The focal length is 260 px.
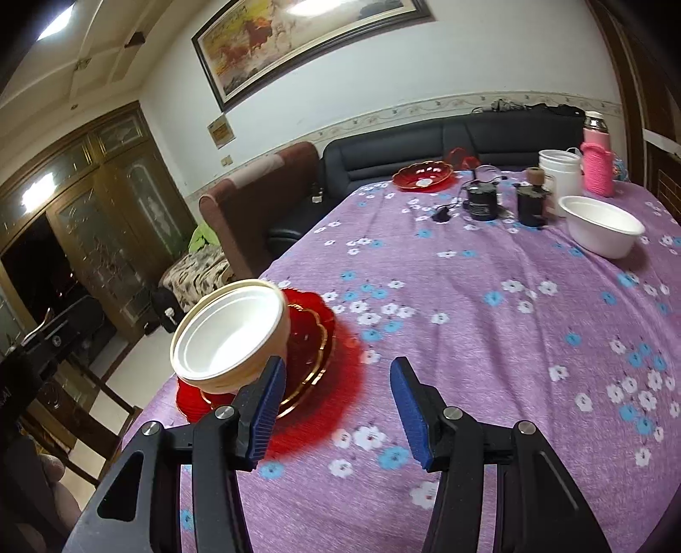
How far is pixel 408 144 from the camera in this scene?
49.85 inches

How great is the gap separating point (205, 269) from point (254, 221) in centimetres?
72.3

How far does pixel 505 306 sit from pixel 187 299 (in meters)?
2.335

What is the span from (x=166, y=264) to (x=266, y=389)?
127.67 inches

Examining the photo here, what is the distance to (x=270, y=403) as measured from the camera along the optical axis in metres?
0.091

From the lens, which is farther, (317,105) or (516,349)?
(317,105)

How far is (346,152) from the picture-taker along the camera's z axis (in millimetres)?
1478

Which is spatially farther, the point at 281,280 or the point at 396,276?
the point at 281,280

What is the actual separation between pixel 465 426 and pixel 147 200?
340.1cm

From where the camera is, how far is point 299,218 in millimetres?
1437

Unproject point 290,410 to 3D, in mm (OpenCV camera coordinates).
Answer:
(-41, 104, 213)

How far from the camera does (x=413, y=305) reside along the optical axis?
295 millimetres

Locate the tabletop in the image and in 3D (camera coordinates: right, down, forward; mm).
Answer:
(468, 323), at (134, 31, 240)

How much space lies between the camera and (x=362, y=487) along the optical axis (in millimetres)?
156

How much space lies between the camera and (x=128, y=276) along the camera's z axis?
7.241 ft

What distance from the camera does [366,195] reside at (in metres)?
0.645

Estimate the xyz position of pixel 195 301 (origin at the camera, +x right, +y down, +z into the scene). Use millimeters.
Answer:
(-1196, 67, 1981)

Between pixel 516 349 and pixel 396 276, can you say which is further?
pixel 396 276
